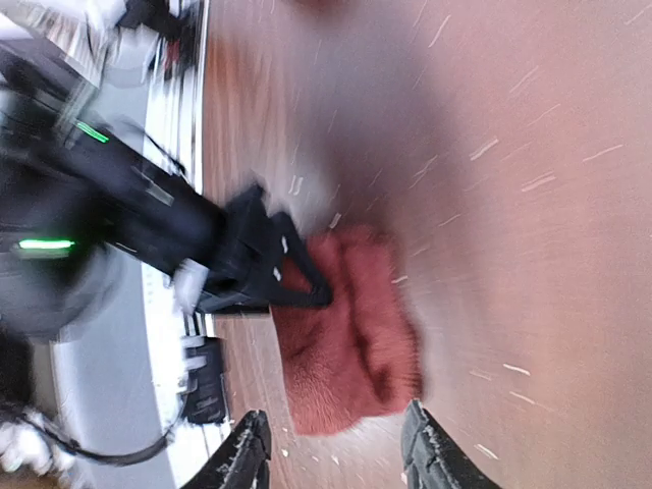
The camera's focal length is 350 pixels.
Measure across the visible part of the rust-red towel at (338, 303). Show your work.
Physical size ≈ 14.4 cm
Opposite edges: (325, 234), (361, 417)
Size in the image = √((361 - 325)² + (417 - 234)²) = 187 px
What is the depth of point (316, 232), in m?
0.29
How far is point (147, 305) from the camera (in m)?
0.39
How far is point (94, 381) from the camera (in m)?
0.46
